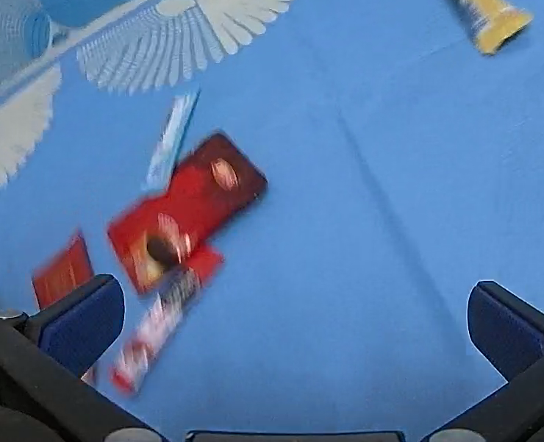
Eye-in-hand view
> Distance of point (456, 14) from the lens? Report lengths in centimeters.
34.8 cm
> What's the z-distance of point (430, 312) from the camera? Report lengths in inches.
10.0 in
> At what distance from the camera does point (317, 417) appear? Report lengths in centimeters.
25.1 cm
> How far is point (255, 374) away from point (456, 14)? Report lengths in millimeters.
271 mm
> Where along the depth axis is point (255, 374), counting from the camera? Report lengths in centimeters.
27.8 cm
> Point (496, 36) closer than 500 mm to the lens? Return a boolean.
true
